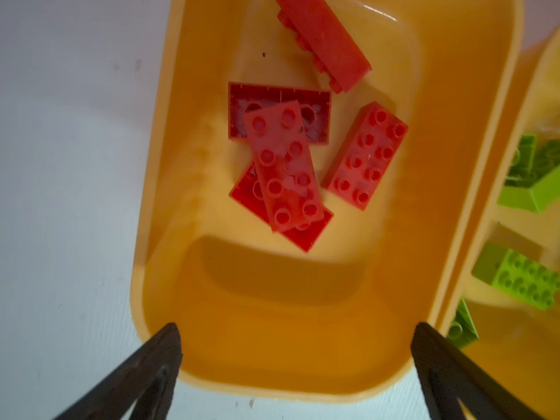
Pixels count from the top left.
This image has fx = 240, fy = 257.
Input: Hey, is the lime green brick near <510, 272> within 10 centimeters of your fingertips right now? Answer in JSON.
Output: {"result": false}
